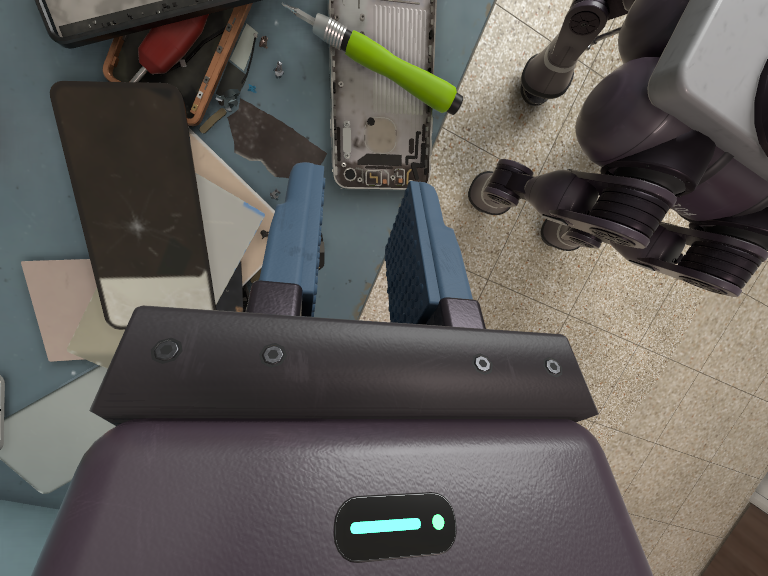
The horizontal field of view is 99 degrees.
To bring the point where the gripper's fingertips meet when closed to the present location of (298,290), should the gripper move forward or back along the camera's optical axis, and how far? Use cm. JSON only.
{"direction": "back", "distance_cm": 5.1}

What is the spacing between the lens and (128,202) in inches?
8.44

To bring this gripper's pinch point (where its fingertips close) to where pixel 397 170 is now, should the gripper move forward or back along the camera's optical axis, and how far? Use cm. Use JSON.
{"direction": "forward", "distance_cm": 11.8}

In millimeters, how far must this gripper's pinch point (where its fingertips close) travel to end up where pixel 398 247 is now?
22

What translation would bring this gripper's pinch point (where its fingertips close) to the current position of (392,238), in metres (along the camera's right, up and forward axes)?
(0.013, -0.009, 0.002)

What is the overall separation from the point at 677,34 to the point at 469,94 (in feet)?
1.885

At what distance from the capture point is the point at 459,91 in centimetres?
92.2

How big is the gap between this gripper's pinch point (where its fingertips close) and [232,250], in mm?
142

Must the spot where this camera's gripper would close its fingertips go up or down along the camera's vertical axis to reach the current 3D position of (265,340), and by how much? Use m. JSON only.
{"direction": "down", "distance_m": 0.039}

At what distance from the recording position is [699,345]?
1.285m

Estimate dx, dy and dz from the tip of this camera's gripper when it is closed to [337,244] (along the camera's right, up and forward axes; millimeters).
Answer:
(-26, 4, 125)

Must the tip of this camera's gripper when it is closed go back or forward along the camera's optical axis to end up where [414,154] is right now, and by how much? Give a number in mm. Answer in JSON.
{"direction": "forward", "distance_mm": 117}

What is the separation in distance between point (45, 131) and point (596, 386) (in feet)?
5.022

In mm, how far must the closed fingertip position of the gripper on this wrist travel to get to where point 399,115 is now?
147

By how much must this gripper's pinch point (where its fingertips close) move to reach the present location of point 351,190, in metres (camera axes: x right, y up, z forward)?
(-0.014, 0.044, 0.117)

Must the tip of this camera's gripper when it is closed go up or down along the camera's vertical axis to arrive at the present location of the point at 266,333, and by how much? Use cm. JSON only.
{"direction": "down", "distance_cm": 3.8}

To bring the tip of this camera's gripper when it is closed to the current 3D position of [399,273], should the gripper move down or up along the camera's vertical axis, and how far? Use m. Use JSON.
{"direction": "down", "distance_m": 0.024}

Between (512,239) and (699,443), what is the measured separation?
1.305m

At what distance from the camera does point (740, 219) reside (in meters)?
0.533

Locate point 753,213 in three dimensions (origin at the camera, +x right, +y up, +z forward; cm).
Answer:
(59.2, 11.9, 52.5)
